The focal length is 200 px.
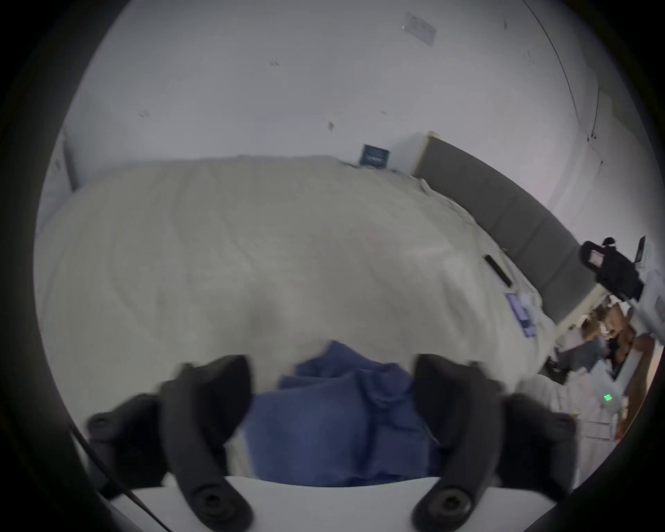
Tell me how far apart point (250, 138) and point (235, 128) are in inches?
3.63

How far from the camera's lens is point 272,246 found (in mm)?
375

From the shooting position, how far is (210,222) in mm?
379

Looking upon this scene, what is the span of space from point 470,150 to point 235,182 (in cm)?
164.6

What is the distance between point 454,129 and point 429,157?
427 millimetres

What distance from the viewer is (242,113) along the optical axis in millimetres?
663

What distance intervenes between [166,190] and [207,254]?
1.227 ft

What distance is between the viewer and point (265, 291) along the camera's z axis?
303 mm

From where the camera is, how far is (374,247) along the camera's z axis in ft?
1.484

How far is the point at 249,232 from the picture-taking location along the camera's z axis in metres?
0.386

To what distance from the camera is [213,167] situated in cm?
60.9

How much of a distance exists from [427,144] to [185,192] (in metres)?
1.238

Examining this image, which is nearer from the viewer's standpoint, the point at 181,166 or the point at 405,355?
the point at 405,355

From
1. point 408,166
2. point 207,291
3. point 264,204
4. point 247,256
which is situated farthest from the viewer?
point 408,166

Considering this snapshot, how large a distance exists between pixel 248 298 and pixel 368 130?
1066 mm

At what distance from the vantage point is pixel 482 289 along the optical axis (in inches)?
17.80

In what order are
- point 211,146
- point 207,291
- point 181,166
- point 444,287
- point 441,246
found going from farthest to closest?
1. point 211,146
2. point 181,166
3. point 441,246
4. point 444,287
5. point 207,291

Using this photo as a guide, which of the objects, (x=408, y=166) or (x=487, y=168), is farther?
(x=408, y=166)

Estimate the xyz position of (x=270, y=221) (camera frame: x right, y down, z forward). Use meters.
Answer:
(-0.143, -0.103, 0.428)

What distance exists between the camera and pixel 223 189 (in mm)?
492

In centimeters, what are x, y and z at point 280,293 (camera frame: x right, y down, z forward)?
(-8.5, 4.4, 30.8)

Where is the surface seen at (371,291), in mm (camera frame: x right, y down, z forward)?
(72, 47, 359)

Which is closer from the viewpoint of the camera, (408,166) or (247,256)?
(247,256)
